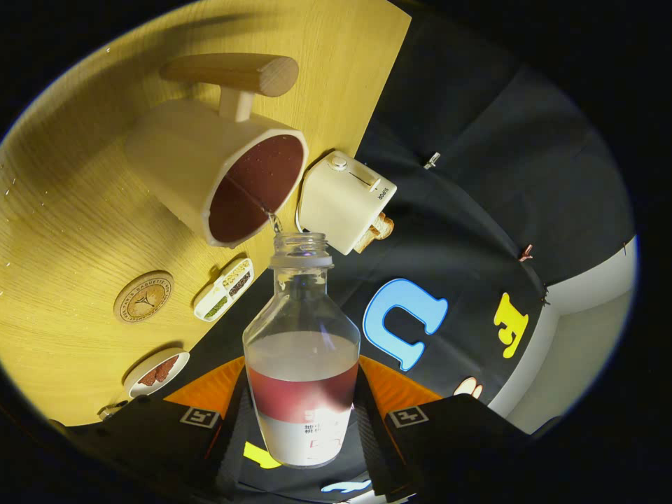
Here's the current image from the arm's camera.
How far off is the point at column 381, row 180 from whoever took this picture in inches? Leave out the unit. -> 17.2
Camera distance of the cream toaster in inches? Leave out the unit. It may not be in the frame, in which case answer "can't see it". -> 16.7
How far from the point at column 268, row 120 is the round wooden coaster @ column 143, row 297 in inches? Leave out the unit. It may not be in the frame, in which case answer "can't see it". -> 9.4
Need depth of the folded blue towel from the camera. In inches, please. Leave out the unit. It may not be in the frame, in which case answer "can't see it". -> can't see it
